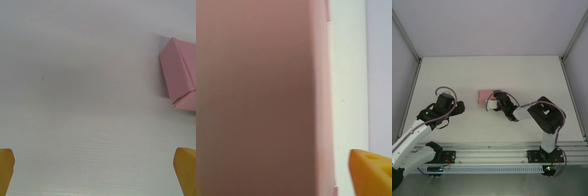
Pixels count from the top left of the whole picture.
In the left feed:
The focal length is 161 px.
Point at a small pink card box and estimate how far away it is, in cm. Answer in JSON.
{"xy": [188, 78], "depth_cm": 20.7}
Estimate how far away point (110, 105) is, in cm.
24.4
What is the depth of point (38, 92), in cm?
22.6
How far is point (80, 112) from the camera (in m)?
0.233
